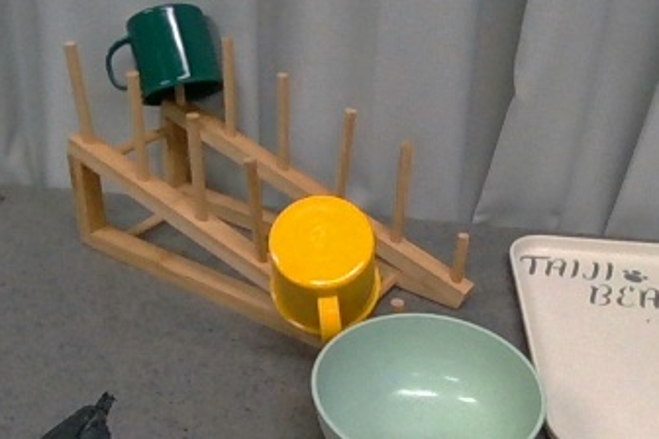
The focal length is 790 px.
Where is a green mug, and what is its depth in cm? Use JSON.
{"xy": [167, 36], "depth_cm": 65.4}
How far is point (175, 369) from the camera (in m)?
0.551
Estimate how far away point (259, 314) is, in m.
0.600
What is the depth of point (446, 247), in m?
0.715
